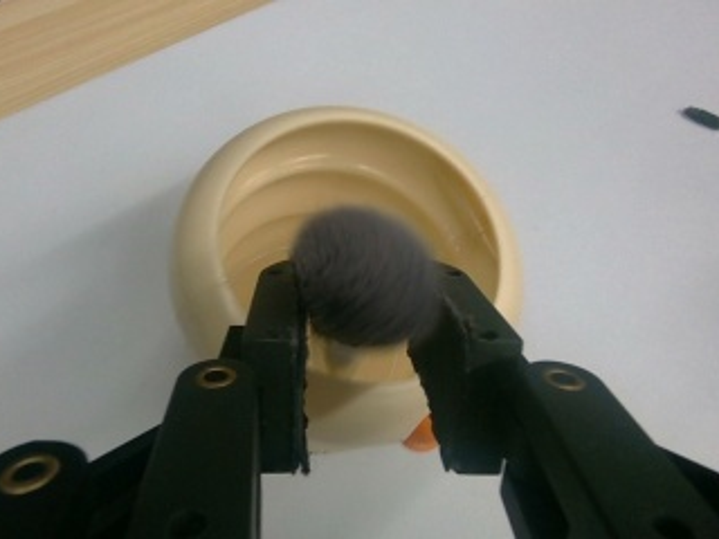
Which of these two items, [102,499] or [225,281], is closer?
[102,499]

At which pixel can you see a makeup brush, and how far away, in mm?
(365, 275), 92 mm

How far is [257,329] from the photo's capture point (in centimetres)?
7.8

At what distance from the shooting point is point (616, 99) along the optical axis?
32.9 cm

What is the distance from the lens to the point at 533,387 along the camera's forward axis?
0.071 meters

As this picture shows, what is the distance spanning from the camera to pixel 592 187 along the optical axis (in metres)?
0.295

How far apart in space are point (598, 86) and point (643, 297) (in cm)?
14.5

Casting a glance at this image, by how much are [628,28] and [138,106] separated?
336 millimetres

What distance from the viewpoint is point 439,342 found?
0.292ft

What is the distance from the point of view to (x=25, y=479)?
54 millimetres

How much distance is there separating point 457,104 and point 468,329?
24.3 centimetres

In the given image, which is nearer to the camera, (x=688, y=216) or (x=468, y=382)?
(x=468, y=382)

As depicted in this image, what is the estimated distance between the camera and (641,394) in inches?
9.90

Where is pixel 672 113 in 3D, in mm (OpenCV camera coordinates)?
(204, -102, 336)

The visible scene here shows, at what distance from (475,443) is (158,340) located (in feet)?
0.524

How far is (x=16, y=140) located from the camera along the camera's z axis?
21.8cm

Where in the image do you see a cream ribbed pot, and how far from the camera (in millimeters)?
(212, 225), 123 millimeters

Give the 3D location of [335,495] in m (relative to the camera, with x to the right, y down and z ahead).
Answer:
(-0.010, 0.092, 0.197)

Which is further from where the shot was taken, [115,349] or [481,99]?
[481,99]
